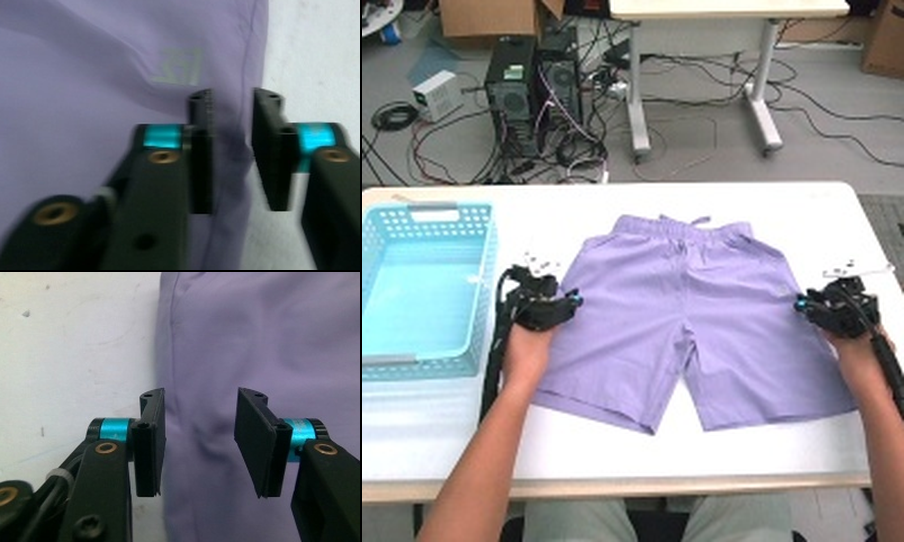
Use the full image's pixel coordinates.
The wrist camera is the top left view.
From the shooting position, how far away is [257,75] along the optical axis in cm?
12.5

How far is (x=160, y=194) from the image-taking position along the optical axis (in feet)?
0.203

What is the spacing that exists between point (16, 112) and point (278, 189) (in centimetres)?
10.1

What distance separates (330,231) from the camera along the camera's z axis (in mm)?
61

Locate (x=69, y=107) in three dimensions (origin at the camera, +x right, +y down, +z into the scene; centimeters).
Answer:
(-4.3, -1.1, 11.6)

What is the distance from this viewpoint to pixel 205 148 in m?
0.082

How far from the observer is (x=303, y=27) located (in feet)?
0.496

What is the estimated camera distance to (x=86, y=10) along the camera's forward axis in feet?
0.448

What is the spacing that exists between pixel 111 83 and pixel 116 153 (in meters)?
0.031

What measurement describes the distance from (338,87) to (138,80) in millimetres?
97

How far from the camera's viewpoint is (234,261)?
0.300 feet

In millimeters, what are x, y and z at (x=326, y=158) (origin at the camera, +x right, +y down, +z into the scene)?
(38, 6, 70)

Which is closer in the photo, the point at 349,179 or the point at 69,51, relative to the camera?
the point at 349,179

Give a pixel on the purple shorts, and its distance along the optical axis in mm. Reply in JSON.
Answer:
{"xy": [64, 71], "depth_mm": 125}

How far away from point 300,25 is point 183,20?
0.069 meters

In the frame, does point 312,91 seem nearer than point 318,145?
No

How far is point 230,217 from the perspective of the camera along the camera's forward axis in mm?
96
